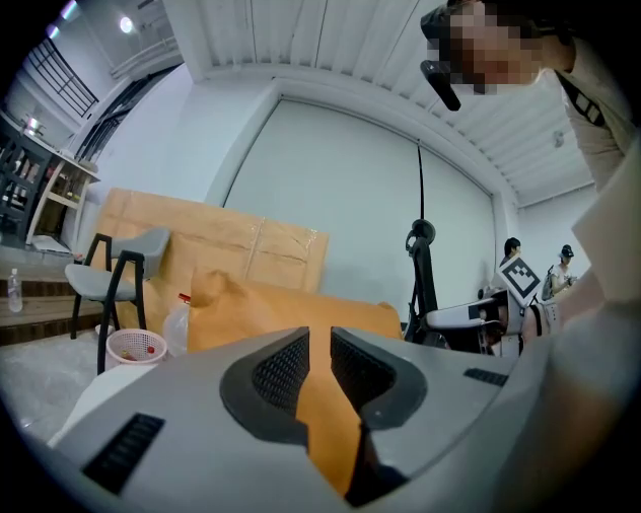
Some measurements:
the orange fabric at <291, 307> camera distance = 0.6 ft
line length the orange fabric at <291, 307> to point <361, 190> = 4.3 ft
viewer distance to point <350, 155> = 4.2 ft
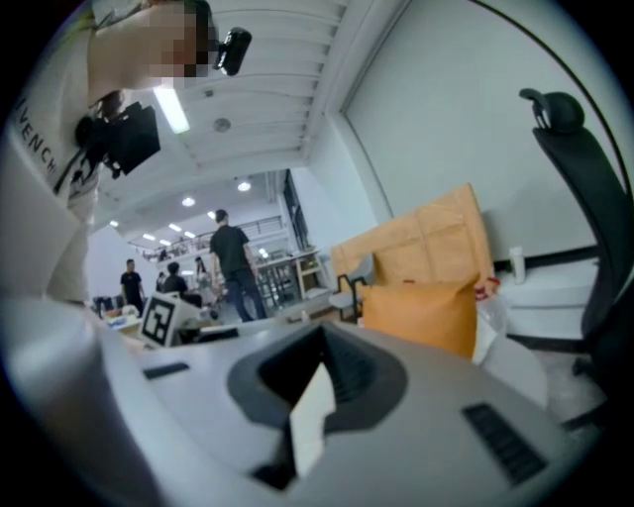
the cushion at <426, 312> camera distance = 1.0 ft
line length point <335, 210> to the cushion at <426, 312> = 6.3 ft
viewer distance to point <389, 236> = 3.9 ft
